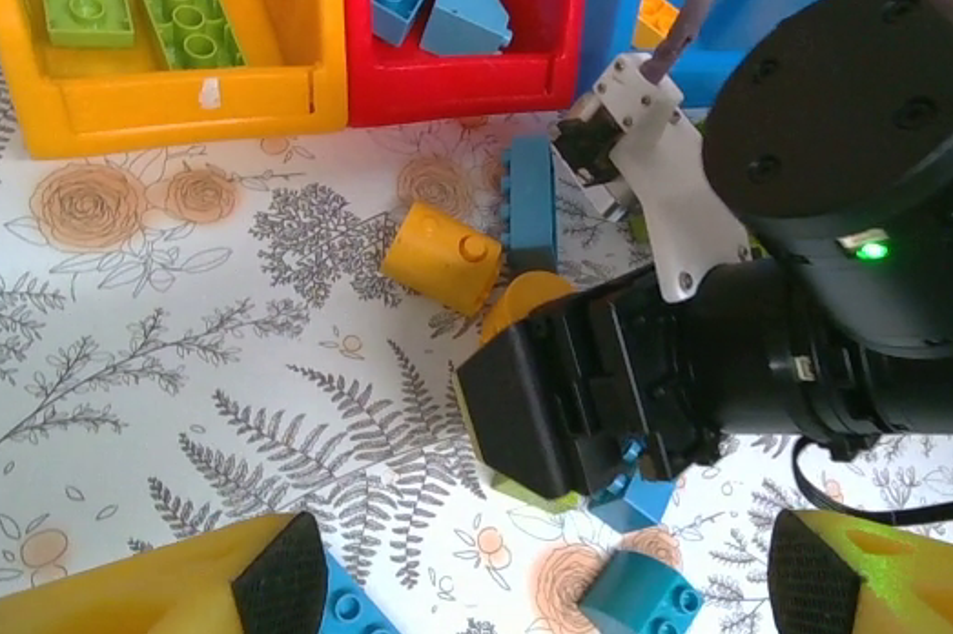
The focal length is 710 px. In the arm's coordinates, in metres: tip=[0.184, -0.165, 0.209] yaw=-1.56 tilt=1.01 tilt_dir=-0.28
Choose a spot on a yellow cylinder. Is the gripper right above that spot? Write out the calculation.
Yellow cylinder: pixel (440, 257)
Spot straight below the gripper: (318, 622)
Offset right in the picture ≈ 0.028 m
Offset up in the picture ≈ 0.141 m
Picture right, in the arm's axes = (cos(yaw), sin(yaw)) = (cos(-1.56), sin(-1.56)) = (0.011, -1.000)
Picture up, in the arm's axes = (-sin(yaw), cos(yaw)) = (1.000, 0.011)
Move = offset right * picture right + offset up * picture up = 0.028 * (0.011, -1.000) + 0.141 * (1.000, 0.011) = (0.141, -0.026) m
Goal = tip + move = (0.184, -0.165) + (0.141, -0.026) = (0.325, -0.191) m
Length of the move = sqrt(0.141^2 + (-0.026)^2) = 0.143 m
Lined up (within 0.02 m)? 0.143 >= 0.02, so no
